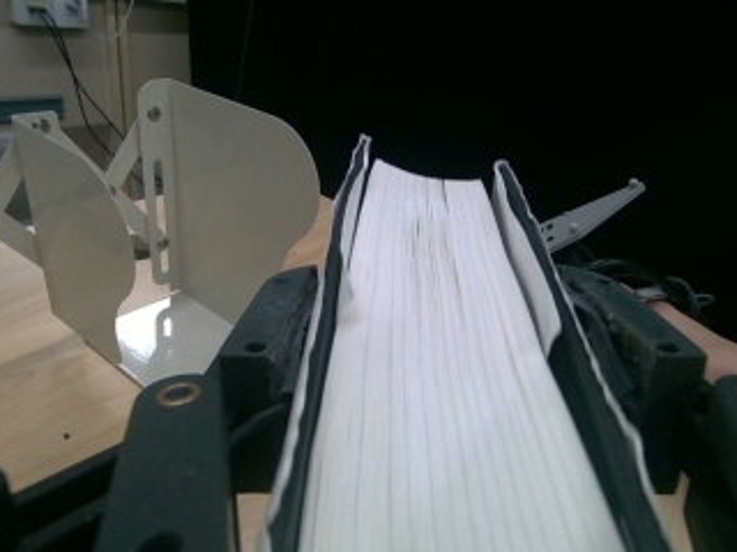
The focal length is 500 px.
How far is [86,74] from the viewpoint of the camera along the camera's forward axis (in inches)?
56.76

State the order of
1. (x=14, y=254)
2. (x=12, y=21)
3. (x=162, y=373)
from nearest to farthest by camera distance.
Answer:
1. (x=162, y=373)
2. (x=14, y=254)
3. (x=12, y=21)

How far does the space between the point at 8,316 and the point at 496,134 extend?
0.73 m

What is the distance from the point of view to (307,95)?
1469 mm

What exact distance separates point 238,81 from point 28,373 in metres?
1.31

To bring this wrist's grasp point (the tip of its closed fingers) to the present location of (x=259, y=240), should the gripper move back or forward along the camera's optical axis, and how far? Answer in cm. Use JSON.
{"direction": "forward", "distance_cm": 22.8}

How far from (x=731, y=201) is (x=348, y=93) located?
77.8 cm

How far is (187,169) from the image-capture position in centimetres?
35.6

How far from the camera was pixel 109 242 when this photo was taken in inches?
10.40

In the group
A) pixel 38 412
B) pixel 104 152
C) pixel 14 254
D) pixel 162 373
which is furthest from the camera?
pixel 104 152

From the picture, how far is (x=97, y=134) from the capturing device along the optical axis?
1547 mm

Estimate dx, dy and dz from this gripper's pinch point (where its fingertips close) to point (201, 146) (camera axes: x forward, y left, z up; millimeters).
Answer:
(226, 125, 95)

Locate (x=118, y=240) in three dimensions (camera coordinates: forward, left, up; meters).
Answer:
(0.259, 0.128, 0.018)

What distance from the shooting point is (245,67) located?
144.6 cm

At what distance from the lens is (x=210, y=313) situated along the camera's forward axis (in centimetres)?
40.1

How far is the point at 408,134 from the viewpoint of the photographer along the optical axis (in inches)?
39.47

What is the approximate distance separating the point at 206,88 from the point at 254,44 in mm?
207

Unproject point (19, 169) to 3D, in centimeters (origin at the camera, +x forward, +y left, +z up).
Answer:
(29.0, 20.0, 6.1)

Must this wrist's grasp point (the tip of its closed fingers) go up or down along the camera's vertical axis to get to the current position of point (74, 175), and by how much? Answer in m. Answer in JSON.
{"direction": "up", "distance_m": 0.059}

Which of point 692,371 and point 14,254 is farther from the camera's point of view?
point 14,254

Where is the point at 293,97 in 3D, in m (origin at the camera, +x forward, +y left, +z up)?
(1.475, 0.219, 0.525)

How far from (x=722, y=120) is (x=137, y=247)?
0.68 m

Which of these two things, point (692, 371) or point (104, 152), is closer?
point (692, 371)

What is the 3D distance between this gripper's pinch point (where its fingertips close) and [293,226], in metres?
0.22

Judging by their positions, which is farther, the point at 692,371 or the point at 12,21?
the point at 12,21

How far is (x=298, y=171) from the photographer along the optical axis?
29.8 cm

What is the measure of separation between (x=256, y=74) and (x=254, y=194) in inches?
50.02
